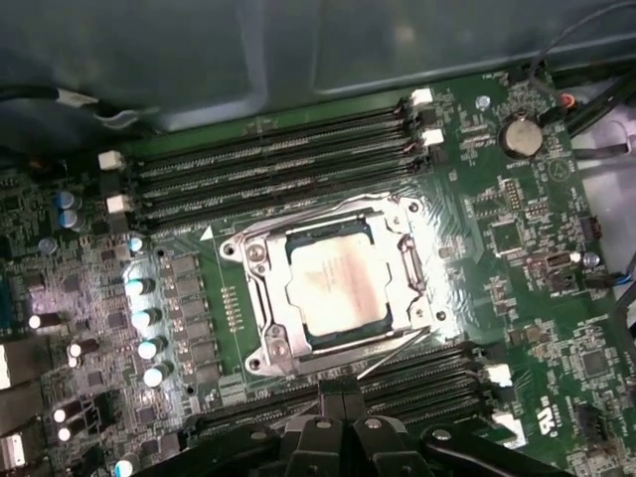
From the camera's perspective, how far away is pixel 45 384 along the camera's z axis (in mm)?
178

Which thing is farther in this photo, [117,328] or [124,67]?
[117,328]

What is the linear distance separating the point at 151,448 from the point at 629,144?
0.30 metres

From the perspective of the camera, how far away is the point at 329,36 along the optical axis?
0.15m

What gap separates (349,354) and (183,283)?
0.278ft

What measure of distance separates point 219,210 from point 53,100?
77mm

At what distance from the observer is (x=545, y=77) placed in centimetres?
21.4

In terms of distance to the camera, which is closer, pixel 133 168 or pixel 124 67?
pixel 124 67

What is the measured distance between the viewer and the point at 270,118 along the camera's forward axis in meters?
0.20

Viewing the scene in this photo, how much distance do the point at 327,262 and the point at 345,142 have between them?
0.201 feet

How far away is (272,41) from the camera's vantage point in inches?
5.69

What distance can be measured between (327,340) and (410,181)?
3.55 inches

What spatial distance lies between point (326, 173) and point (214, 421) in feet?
0.42

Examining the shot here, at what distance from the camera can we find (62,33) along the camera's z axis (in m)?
0.12

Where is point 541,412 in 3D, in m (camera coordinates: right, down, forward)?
(0.114, 0.086, 0.197)

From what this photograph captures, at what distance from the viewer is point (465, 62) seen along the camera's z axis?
199 mm

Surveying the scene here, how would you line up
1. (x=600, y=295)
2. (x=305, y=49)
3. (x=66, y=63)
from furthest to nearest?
1. (x=600, y=295)
2. (x=305, y=49)
3. (x=66, y=63)

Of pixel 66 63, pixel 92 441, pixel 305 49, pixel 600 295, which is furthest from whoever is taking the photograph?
pixel 600 295

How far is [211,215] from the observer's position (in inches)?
7.45

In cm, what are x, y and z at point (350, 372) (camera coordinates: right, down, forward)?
(1.6, 6.2, 18.9)

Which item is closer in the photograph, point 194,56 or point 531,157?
point 194,56

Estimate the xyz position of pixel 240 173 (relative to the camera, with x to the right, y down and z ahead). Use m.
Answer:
(-0.037, -0.034, 0.194)

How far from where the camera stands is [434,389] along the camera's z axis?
19.0cm
